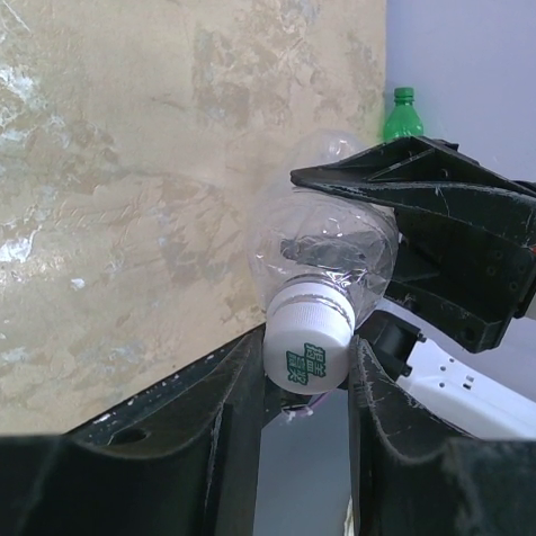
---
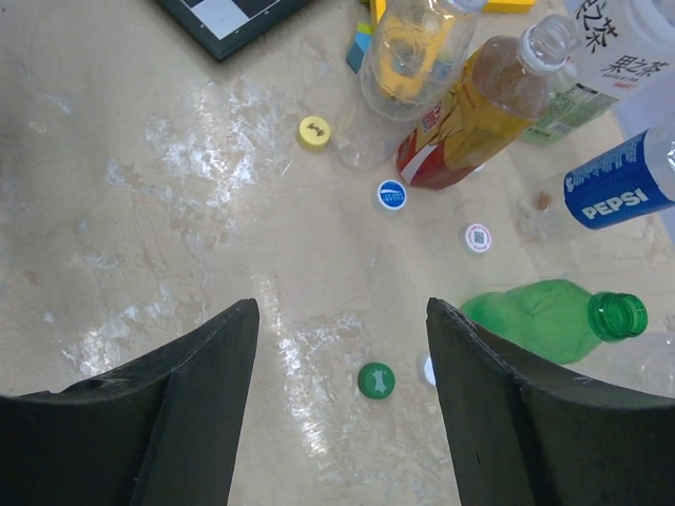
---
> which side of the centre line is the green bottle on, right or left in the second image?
right
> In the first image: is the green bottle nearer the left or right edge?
right
